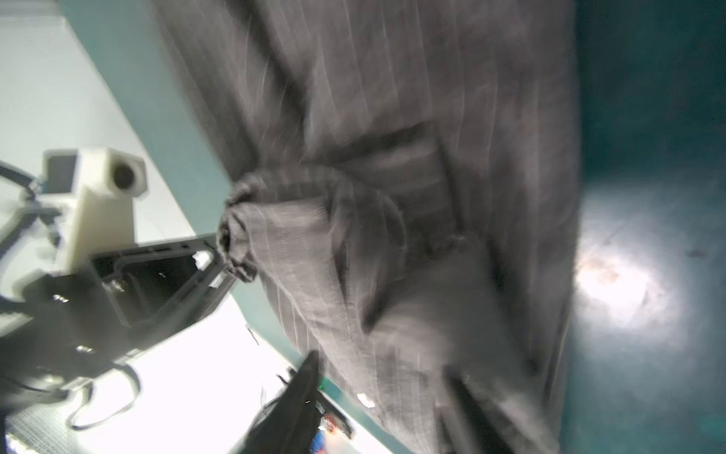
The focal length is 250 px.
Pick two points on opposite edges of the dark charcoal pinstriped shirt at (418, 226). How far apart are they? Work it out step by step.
True span ≈ 16.4 cm
Endpoints: (220, 226), (576, 226)
Span in the image = 576 − 220 = 356 px
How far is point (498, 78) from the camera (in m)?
0.075
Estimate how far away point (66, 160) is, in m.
0.174
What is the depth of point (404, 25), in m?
0.084
